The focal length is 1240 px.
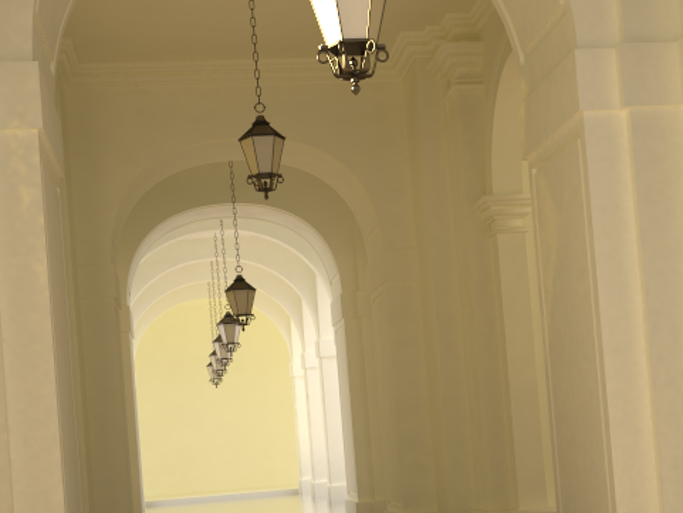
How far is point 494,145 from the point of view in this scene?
588 inches

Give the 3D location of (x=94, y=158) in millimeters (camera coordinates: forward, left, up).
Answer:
(16695, 3213, 1249)

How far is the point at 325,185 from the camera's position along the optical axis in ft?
71.0

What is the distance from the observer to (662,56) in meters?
8.57

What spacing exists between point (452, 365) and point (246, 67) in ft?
15.9

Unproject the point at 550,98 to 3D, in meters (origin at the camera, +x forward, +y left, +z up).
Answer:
(9.20, -1.53, 1.14)

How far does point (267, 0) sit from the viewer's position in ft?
48.7

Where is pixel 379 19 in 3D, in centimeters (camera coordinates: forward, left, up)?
(685, -21, 126)

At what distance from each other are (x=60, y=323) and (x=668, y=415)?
4.16 m

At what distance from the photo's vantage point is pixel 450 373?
15807mm

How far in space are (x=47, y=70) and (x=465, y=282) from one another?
7708mm

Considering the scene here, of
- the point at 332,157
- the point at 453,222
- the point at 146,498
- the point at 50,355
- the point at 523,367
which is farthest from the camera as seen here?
the point at 146,498

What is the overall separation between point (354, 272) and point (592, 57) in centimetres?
1304

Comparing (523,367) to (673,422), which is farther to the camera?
(523,367)

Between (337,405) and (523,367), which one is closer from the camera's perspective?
(523,367)

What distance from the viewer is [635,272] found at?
846 centimetres

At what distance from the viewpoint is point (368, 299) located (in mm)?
21294

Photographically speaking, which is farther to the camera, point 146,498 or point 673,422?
point 146,498

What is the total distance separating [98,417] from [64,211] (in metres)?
2.70

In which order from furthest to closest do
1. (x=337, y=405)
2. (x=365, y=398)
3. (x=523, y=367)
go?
(x=337, y=405)
(x=365, y=398)
(x=523, y=367)

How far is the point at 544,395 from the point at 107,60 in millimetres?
7077

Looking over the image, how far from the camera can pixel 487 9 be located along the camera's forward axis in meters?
15.2

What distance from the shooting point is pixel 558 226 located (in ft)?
30.2
